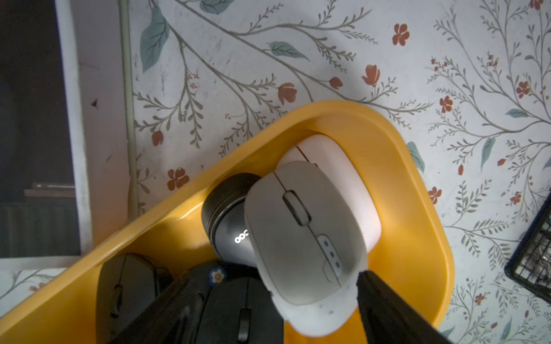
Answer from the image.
L/R of the black mouse near (133,281) w.r.t. gripper:
Left.
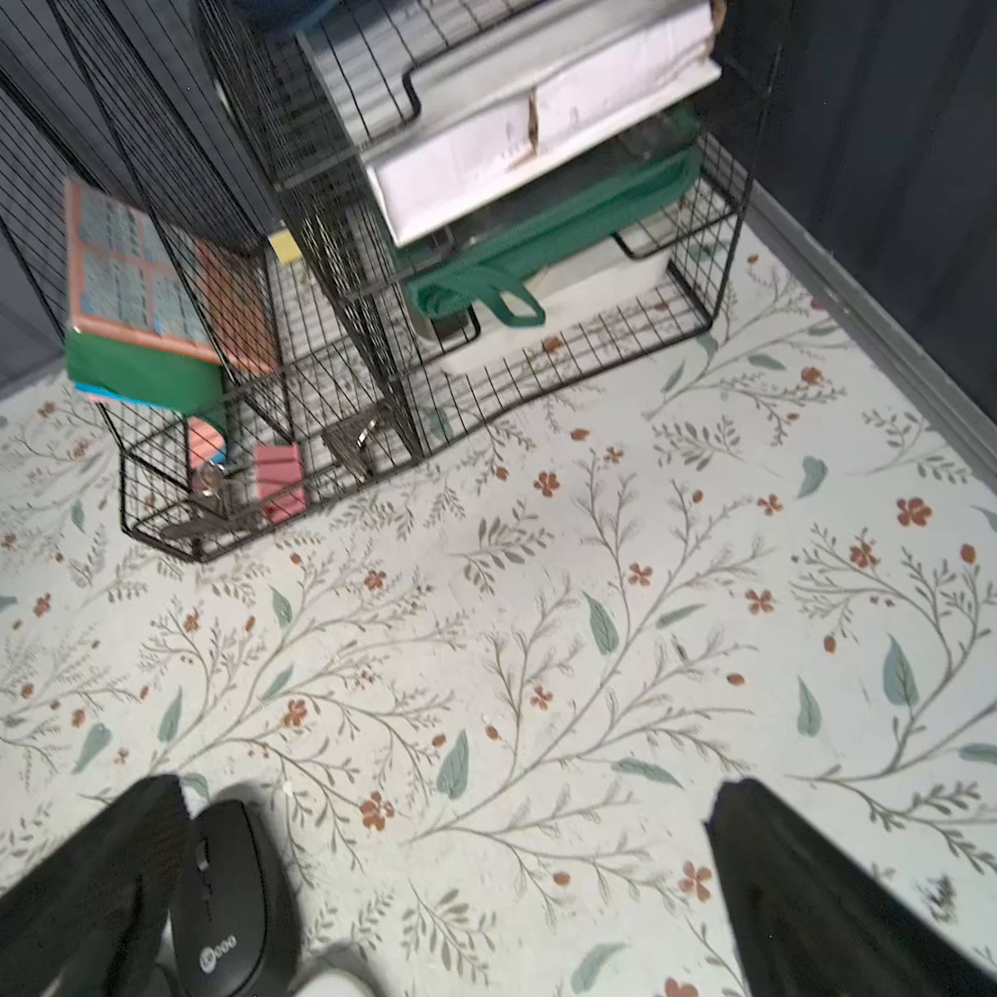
L/R of the black mouse near (237,936) w.r.t. gripper:
Left.
